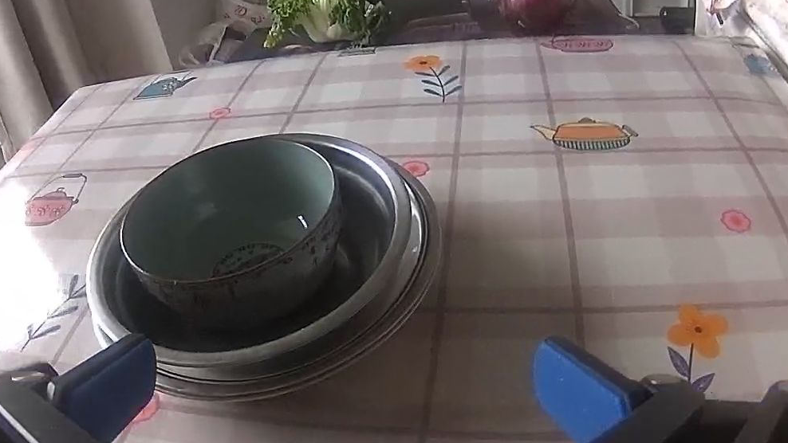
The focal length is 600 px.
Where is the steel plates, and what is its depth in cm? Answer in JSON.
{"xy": [398, 225], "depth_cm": 28.2}
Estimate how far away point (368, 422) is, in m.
0.262
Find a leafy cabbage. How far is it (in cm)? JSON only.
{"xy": [327, 1], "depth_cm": 74.4}
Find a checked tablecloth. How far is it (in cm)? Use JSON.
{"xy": [612, 225], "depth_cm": 33.8}
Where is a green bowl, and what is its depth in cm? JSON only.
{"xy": [230, 233], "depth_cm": 34.3}
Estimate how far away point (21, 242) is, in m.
0.442
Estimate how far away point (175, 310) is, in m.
0.276
